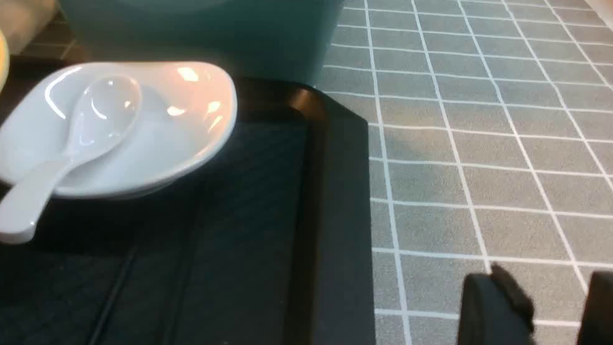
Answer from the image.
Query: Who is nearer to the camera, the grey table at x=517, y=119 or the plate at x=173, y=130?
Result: The plate
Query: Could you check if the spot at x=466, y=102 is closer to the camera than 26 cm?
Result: No
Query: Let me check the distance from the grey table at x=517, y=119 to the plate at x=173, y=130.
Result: About 25.9 cm
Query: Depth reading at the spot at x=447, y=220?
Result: About 34.0 cm
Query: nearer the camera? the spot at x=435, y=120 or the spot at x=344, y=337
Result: The spot at x=344, y=337
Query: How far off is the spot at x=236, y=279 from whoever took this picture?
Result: About 28.7 cm
